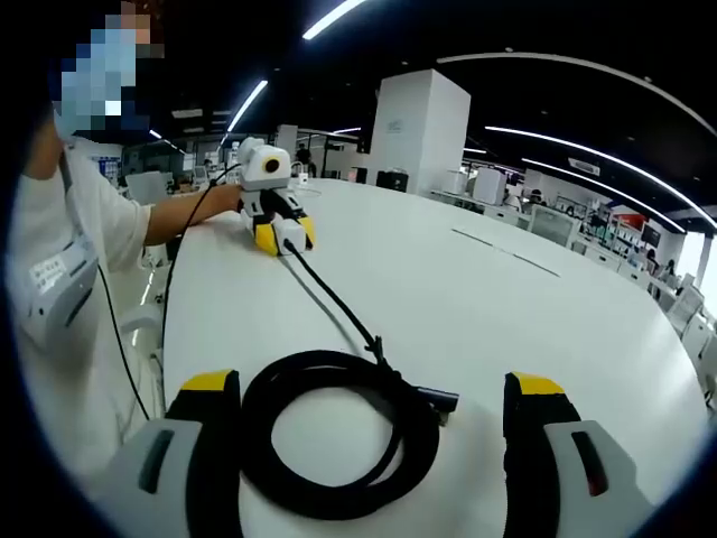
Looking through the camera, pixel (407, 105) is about 9.0 feet away.
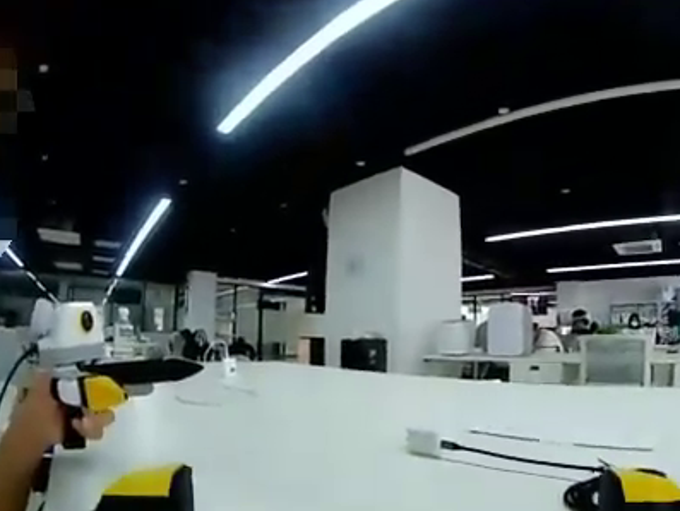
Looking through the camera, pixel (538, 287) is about 16.2 feet away.
